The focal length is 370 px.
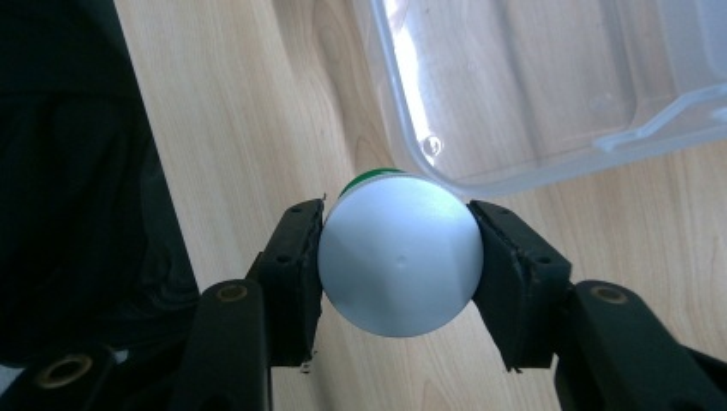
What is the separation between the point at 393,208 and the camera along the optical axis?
0.09 m

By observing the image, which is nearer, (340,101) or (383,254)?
(383,254)

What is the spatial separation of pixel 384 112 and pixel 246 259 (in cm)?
13.7

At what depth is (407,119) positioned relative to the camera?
0.822ft

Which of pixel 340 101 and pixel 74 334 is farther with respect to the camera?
pixel 74 334

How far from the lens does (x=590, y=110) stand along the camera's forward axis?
25.4cm

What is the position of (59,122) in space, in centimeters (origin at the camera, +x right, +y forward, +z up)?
(-22.6, 27.5, 6.3)

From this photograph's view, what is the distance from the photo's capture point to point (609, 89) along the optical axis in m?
0.25

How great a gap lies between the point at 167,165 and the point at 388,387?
21.4cm

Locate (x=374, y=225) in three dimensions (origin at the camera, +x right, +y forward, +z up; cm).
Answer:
(0.3, 8.6, -0.4)

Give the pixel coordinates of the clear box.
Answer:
[551, 88]

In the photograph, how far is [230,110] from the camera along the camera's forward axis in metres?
0.25

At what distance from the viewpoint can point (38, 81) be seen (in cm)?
26.9

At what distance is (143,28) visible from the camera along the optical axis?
0.24 meters

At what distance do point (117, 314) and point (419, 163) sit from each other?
0.34 metres

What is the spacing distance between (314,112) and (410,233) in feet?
0.60

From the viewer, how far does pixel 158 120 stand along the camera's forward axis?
0.810 ft

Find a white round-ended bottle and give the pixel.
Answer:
(398, 257)

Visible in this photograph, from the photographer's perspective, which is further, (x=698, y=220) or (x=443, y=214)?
(x=698, y=220)
